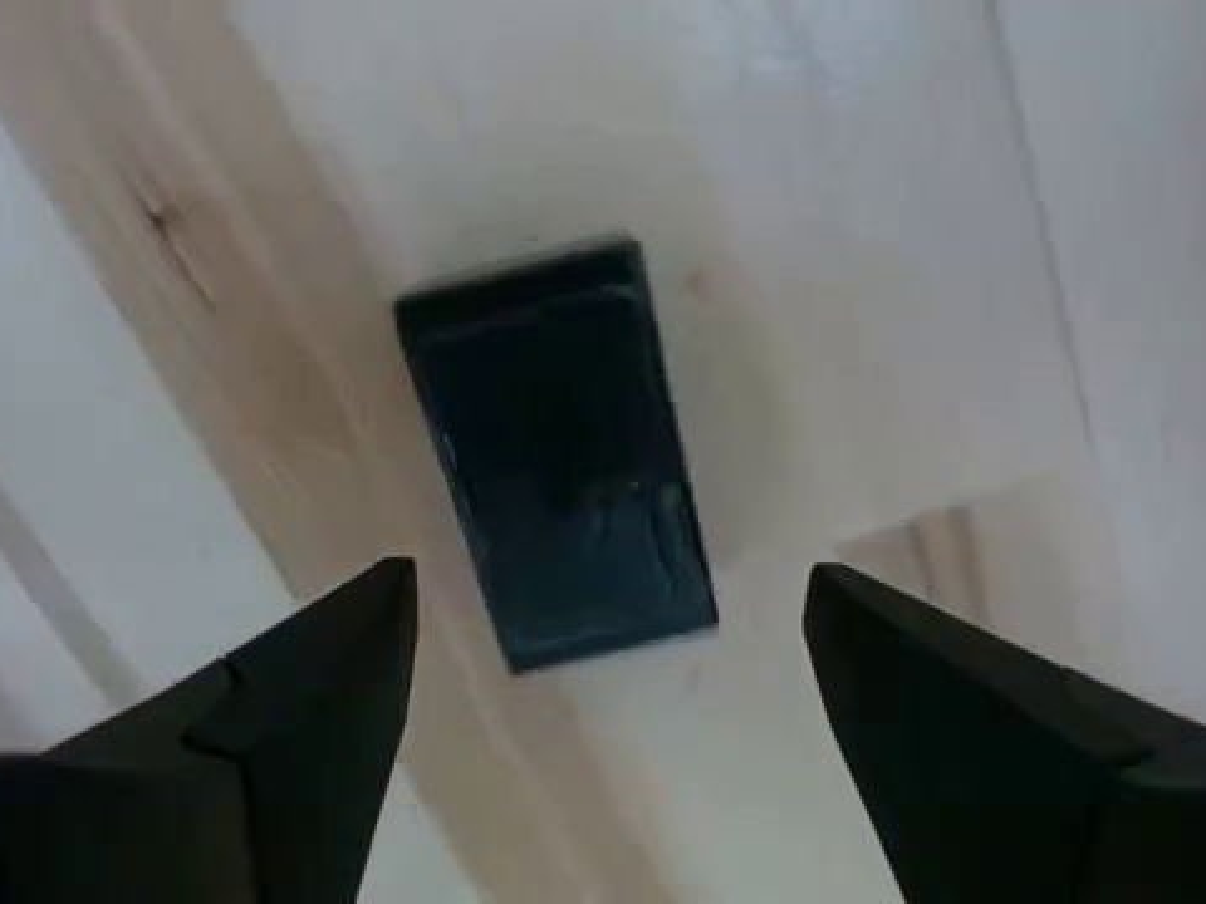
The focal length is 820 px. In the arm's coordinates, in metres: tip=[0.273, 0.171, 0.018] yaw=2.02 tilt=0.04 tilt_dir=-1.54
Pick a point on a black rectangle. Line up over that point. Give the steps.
Black rectangle: pixel (561, 453)
Where the gripper would land: (613, 554)
Gap right in the image ≈ -0.008 m
Gap up in the image ≈ 0.016 m
Image right, in the arm's axes = (cos(yaw), sin(yaw)) = (cos(2.02), sin(2.02)) = (-0.434, 0.901)
Image up, in the arm's axes = (-sin(yaw), cos(yaw)) = (-0.901, -0.434)
Move = gap right × image right + gap up × image up = -0.008 × (-0.434, 0.901) + 0.016 × (-0.901, -0.434) = (-0.011, -0.014) m
Goal = tip + move = (0.273, 0.171) + (-0.011, -0.014) = (0.262, 0.157) m
Length of the move = √((-0.011)² + (-0.014)²) = 0.018 m
Lined up before the move (within 0.02 m)? 0.018 < 0.02, so yes
